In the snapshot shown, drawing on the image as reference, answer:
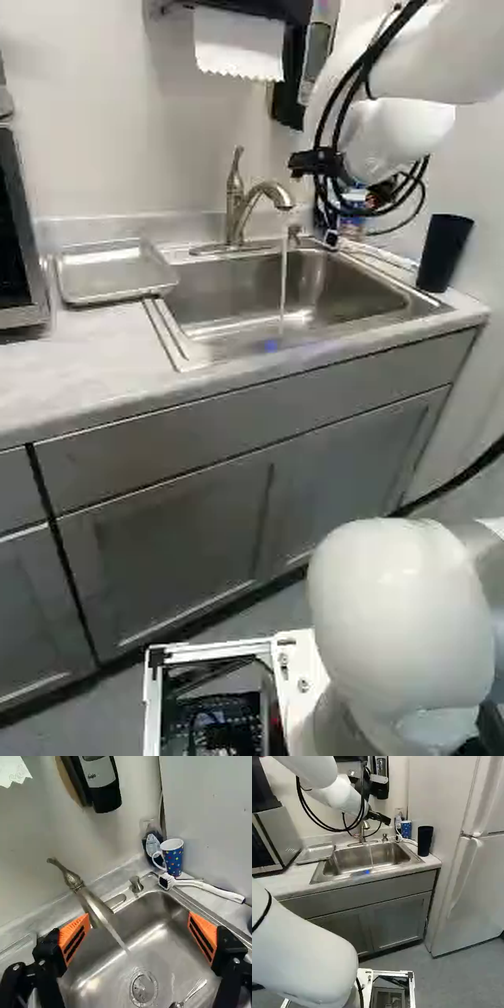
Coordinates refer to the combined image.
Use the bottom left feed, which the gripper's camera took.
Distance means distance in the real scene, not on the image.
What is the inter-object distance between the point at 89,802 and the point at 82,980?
2.130 feet

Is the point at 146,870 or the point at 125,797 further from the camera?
the point at 146,870

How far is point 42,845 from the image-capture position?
0.43 m

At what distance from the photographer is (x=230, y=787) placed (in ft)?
0.86

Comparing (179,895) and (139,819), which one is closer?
(179,895)

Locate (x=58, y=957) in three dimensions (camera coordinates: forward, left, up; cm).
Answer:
(11.8, 6.1, -7.0)

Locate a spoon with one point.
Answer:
(190,994)

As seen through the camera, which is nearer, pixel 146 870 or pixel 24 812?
pixel 24 812

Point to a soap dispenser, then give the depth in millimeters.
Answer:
(101, 780), 337 millimeters

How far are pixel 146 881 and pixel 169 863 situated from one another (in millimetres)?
138

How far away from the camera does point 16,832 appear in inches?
15.25

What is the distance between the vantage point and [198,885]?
0.44m

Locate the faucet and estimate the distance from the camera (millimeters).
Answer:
[90, 900], 276 millimeters

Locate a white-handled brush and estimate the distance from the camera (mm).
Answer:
(212, 889), 406 mm

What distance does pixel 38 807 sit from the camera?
38.3 cm

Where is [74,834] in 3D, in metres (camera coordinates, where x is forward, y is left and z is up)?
(0.455, 0.173, 0.162)

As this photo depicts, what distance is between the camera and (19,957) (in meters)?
0.47

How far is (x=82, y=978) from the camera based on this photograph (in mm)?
513

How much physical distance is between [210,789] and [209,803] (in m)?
0.03

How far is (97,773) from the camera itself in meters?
0.33

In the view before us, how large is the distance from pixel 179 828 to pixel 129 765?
26.3 cm
